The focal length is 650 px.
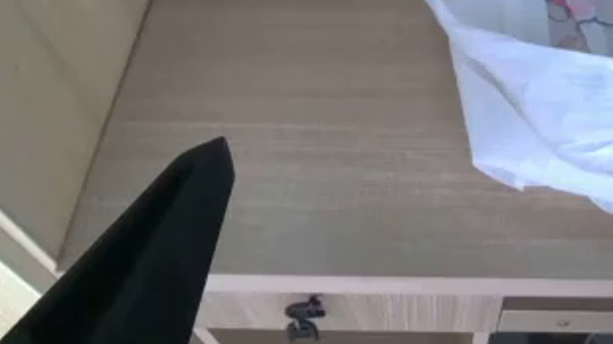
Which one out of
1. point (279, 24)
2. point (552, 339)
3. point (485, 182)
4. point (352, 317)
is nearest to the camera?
point (485, 182)

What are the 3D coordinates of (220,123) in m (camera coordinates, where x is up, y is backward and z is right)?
(0.036, -0.531, -0.065)

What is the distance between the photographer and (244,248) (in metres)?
0.464

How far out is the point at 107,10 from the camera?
0.547 metres

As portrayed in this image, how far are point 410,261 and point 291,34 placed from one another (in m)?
0.239

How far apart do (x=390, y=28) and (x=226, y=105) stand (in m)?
0.153

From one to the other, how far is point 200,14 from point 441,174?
0.874ft

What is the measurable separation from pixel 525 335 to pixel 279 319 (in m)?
0.695

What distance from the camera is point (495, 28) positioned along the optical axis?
51.8cm

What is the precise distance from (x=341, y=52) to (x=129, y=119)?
0.572 feet

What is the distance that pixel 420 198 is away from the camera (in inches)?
18.35

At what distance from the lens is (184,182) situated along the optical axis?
112mm

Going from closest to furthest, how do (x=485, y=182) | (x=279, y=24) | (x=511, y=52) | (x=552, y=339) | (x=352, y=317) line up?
(x=511, y=52), (x=485, y=182), (x=352, y=317), (x=279, y=24), (x=552, y=339)

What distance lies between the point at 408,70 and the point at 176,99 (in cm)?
18.5

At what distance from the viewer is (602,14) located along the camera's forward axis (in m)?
0.542

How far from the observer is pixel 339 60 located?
553 millimetres

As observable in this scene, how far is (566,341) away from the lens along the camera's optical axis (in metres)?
1.054

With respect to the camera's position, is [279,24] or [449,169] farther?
[279,24]

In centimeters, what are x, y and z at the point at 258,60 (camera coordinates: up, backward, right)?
(9.1, -56.4, -3.9)

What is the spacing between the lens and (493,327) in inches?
21.16

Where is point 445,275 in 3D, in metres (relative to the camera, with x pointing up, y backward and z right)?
(-0.069, -0.428, 0.091)

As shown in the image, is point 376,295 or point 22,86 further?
point 376,295

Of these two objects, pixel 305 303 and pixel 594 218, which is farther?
pixel 305 303
